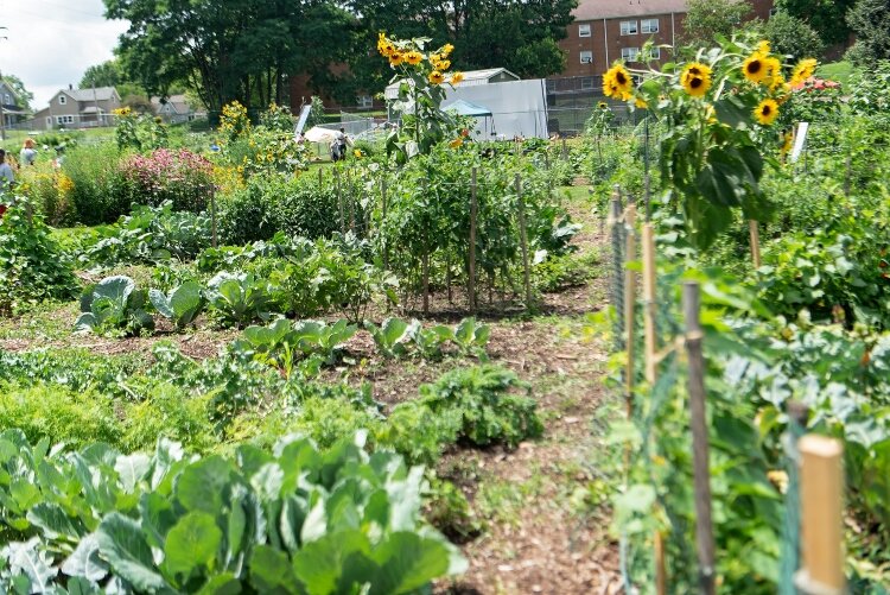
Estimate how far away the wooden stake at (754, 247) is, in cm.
604.1
